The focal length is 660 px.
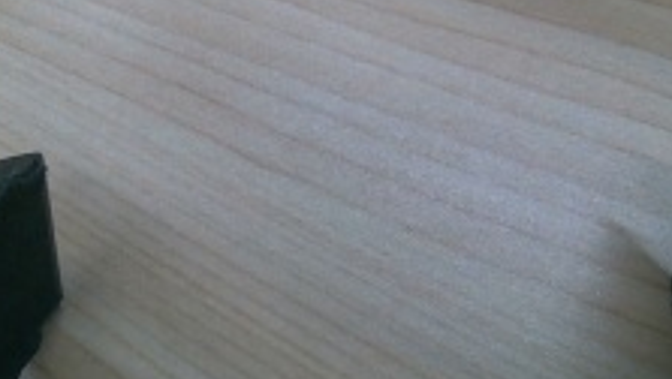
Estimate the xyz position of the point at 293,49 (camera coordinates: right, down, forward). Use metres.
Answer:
(-0.008, -0.025, 0.114)

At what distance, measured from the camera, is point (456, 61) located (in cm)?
11.5

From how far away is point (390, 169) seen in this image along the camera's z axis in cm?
10.6

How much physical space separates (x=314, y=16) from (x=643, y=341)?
0.074 m

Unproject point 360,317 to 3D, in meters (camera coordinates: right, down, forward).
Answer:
(0.003, 0.018, 0.098)

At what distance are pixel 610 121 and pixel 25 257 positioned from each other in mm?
92

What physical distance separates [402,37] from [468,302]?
4.7 cm

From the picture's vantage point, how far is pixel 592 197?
0.106 metres

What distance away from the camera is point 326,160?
0.349ft

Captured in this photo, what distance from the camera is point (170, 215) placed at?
10.2 centimetres

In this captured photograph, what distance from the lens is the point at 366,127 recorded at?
0.109 meters

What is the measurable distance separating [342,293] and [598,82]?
0.058 m

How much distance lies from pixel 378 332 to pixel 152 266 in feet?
0.115

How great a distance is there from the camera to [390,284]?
0.100 meters

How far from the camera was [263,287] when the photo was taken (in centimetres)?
9.9

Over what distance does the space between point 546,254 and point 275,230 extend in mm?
42

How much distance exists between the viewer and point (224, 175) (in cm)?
10.5

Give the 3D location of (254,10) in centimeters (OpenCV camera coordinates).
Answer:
(-1.5, -3.3, 11.7)

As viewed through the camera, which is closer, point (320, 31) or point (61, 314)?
point (61, 314)

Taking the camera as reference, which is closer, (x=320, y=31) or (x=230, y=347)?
(x=230, y=347)
